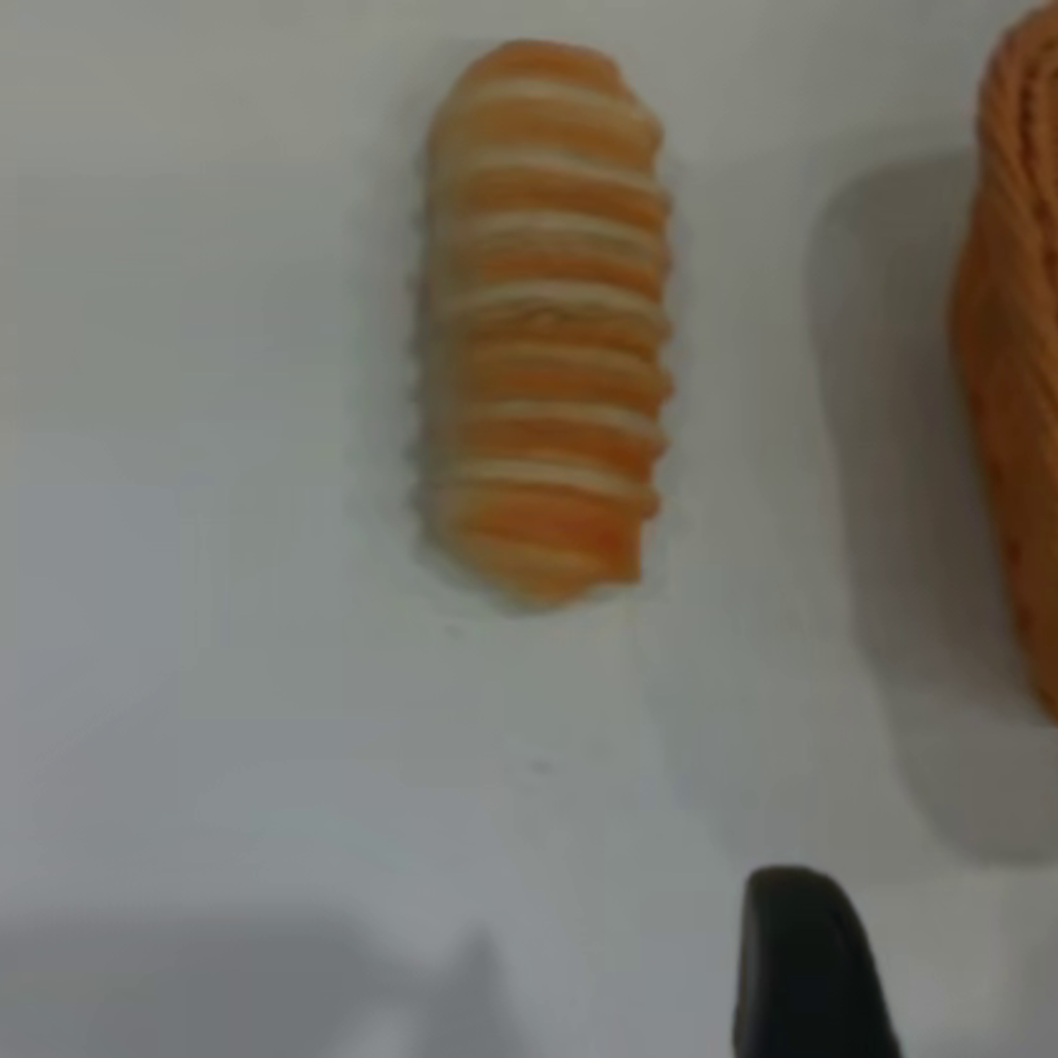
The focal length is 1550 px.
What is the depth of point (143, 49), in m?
0.399
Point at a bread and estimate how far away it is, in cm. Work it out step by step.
Position in the image: (550, 385)
Edge pixels: (431, 322), (666, 322)
Apparent size = 666 - 431 = 235 px
Actual size: about 5.7 cm
Distance from the camera = focal length * actual size / apparent size = 1550 * 5.7 / 235 = 37.6 cm
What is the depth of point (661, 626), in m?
0.386
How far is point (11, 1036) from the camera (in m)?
0.326
